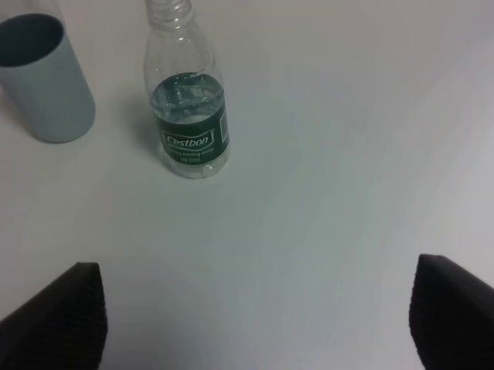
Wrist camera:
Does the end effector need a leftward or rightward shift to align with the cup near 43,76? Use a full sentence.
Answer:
To line up with the cup near 43,76, the gripper must shift left.
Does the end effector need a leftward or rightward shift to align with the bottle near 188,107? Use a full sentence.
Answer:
To line up with the bottle near 188,107, the gripper must shift left.
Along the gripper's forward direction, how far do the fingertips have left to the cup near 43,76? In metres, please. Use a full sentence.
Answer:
Counting only the direction the gripper points, the cup near 43,76 is ahead of the jaw tips by 0.295 m.
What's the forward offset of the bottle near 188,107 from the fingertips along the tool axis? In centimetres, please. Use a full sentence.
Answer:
The forward distance from the fingertips along the approach axis to the bottle near 188,107 is 24.9 cm.
